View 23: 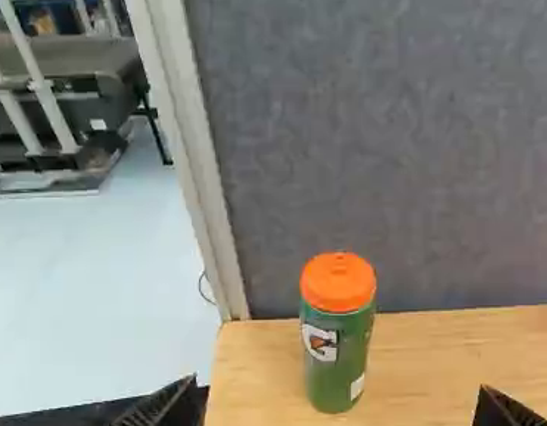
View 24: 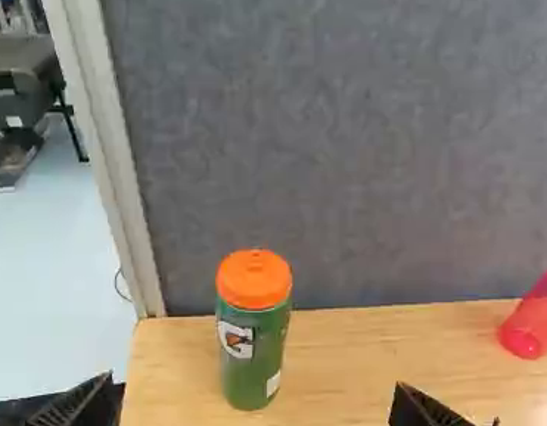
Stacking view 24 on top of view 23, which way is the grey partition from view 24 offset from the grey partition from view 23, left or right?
left

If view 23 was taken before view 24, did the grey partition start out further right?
yes

